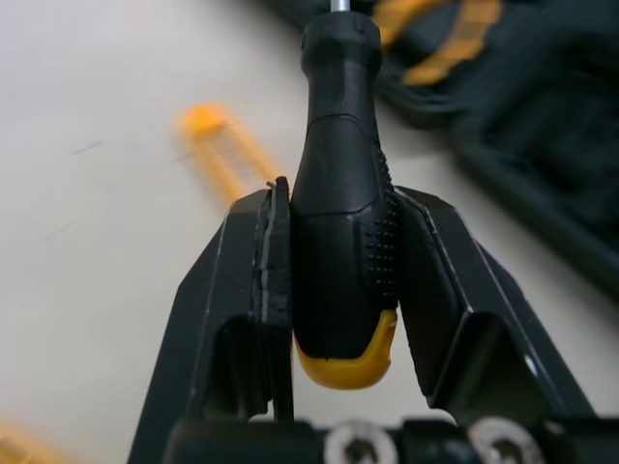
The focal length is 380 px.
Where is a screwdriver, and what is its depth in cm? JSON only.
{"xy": [344, 224], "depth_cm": 8.0}
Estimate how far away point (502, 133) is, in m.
0.201
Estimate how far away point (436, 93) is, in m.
0.214
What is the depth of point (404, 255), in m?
0.083
